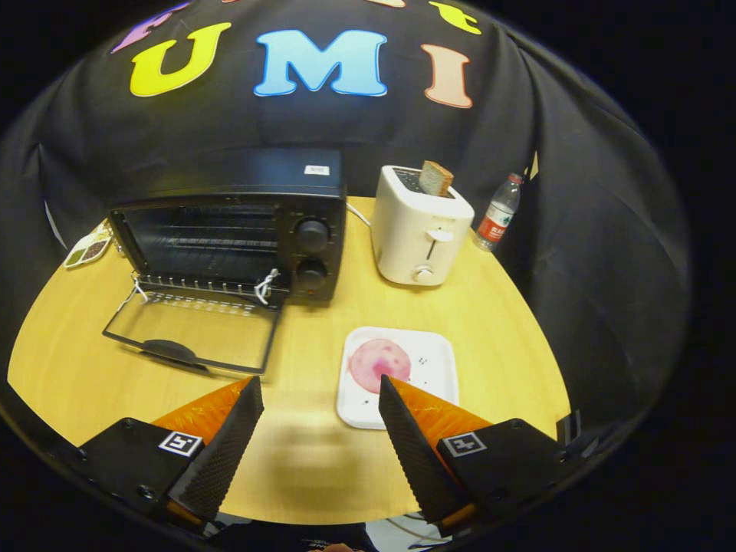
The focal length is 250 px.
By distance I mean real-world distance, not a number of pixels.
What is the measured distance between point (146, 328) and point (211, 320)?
0.116m

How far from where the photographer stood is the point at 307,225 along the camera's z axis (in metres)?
0.239

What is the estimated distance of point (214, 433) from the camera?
0.206ft

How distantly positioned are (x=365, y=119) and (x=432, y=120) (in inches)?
7.77

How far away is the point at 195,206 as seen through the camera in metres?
0.204

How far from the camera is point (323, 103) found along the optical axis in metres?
0.469

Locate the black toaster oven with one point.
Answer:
(244, 230)

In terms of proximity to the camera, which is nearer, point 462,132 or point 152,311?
point 152,311

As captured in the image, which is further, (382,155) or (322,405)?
(382,155)

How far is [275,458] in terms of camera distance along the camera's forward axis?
169mm

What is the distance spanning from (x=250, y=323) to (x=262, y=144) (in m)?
0.521

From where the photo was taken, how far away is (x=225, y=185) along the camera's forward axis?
21.8 centimetres

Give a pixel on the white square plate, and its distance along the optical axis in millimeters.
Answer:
(435, 368), 303 millimeters

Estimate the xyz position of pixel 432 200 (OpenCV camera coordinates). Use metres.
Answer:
(0.099, -0.126, 0.341)

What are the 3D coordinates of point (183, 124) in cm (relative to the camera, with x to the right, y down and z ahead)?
(-45.3, -47.1, 37.9)

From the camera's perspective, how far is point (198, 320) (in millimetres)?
292

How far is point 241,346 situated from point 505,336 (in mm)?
417

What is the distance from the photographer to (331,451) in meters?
0.191

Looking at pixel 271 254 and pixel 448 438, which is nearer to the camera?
pixel 448 438
